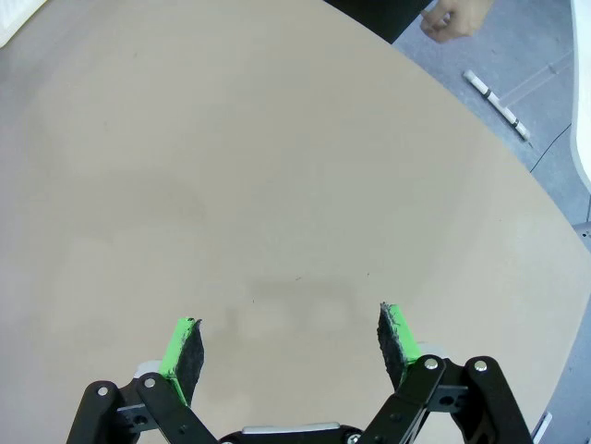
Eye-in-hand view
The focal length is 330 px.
i need the depth for the spot at pixel 131,64
Options: 0.270 metres | 0.591 metres | 0.124 metres | 0.057 metres
Answer: 0.270 metres
The spot at pixel 408,145 closer than the spot at pixel 115,144?
Options: Yes | No
Answer: No
I'm trying to tell which is farther from the camera, the spot at pixel 301,205 or the spot at pixel 182,390.
Options: the spot at pixel 182,390 | the spot at pixel 301,205
Answer: the spot at pixel 301,205
The spot at pixel 304,118: more than 0.5 metres from the lens or not?
Options: No | Yes
Answer: No
Is the spot at pixel 264,55 in excess of 0.7 metres from the lens?
Options: No | Yes
Answer: No
how far between the spot at pixel 131,64 and the spot at pixel 264,55
Options: 0.076 metres | 0.133 metres
Answer: 0.133 metres
